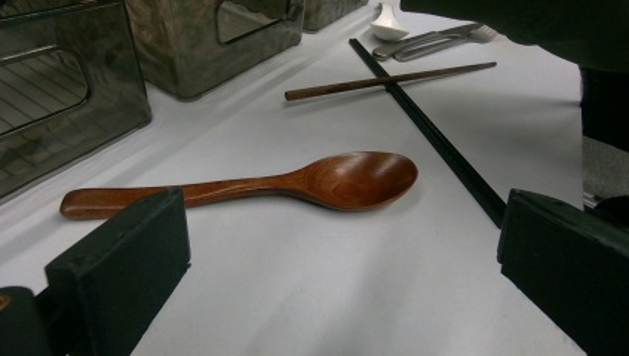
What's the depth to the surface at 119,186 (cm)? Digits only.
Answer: 17.3
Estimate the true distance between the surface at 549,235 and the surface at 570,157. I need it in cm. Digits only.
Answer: 23.3
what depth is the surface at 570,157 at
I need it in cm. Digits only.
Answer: 24.8
